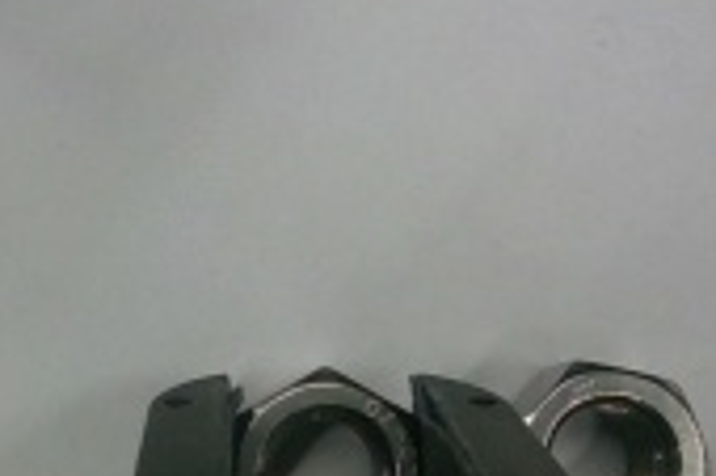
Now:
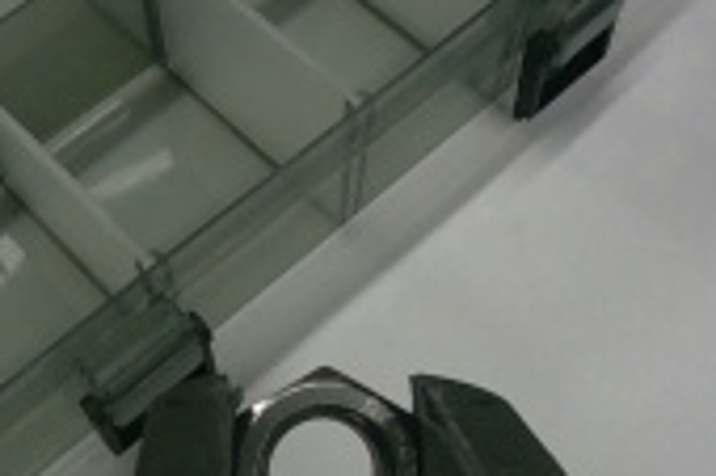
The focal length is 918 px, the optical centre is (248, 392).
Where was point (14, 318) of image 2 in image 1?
out of view
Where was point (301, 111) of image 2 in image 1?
out of view
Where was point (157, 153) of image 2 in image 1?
out of view
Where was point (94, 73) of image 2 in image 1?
out of view
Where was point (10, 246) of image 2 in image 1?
out of view
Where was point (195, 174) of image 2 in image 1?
out of view
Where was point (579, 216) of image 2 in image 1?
out of view
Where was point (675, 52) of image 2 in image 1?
out of view
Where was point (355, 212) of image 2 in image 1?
out of view
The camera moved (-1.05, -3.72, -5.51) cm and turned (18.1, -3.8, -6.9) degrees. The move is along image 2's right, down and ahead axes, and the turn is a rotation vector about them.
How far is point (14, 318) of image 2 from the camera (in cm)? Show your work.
Match in image 1: out of view, so can't triangulate
Depth ≈ 19.7 cm
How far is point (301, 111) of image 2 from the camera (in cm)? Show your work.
Match in image 1: out of view, so can't triangulate
Depth ≈ 18.1 cm
